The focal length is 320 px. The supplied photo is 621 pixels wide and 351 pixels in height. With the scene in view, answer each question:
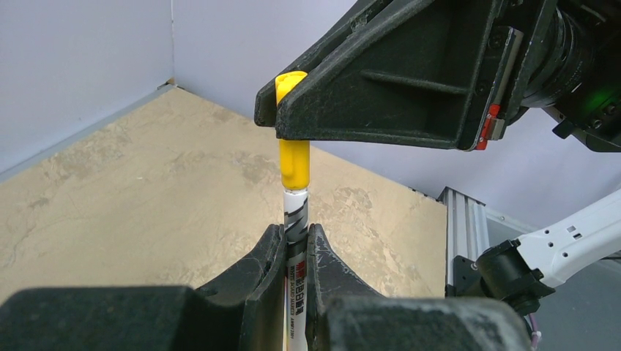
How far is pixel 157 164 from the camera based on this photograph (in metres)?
0.572

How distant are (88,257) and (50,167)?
19.6 centimetres

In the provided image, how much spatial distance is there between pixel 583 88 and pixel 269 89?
0.203 meters

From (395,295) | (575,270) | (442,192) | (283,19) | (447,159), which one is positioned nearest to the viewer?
(575,270)

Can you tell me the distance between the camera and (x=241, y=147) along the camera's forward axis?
0.667m

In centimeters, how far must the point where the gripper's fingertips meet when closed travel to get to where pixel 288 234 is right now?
1.9

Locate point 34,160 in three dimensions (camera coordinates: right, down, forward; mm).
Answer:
(-458, -30, 509)

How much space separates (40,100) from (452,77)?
2.091 ft

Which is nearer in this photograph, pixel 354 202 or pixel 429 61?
pixel 429 61

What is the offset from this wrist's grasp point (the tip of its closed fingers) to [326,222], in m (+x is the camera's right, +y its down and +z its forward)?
(0.028, 0.057, 0.431)

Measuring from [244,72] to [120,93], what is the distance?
266 mm

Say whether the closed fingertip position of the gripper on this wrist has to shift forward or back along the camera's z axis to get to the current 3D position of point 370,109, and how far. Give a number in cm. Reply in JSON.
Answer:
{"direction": "back", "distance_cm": 2.8}

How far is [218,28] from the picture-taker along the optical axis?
0.688 metres

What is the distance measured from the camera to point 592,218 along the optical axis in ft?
1.238

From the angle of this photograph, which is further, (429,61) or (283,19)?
(283,19)

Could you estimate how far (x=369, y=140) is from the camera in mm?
121

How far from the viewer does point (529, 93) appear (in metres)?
0.169

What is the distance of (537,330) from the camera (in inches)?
20.20

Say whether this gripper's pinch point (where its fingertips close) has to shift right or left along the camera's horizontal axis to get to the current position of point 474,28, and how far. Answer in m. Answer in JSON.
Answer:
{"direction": "right", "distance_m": 0.069}

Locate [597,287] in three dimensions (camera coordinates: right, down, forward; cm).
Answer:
(57.7, 22.1, 63.7)

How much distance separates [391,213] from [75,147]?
23.61 inches

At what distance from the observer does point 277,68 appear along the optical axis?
2.285ft

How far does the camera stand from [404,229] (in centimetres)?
62.0

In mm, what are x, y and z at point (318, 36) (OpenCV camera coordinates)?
(8, -284, 625)

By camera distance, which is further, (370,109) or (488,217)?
(488,217)

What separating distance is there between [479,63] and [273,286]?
0.113m

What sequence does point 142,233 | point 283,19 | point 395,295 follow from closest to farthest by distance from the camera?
point 142,233 < point 395,295 < point 283,19
